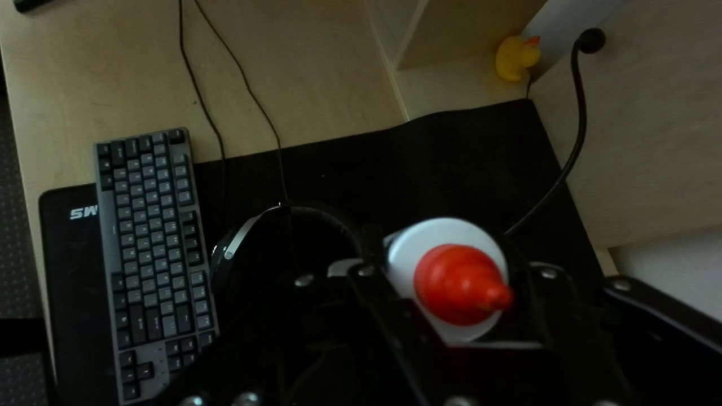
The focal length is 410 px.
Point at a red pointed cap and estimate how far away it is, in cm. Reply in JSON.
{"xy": [462, 291], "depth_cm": 12.2}
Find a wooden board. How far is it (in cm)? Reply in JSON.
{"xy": [645, 179], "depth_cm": 55.7}
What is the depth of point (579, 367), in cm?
7.8
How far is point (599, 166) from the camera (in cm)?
62.2
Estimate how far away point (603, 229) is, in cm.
65.2
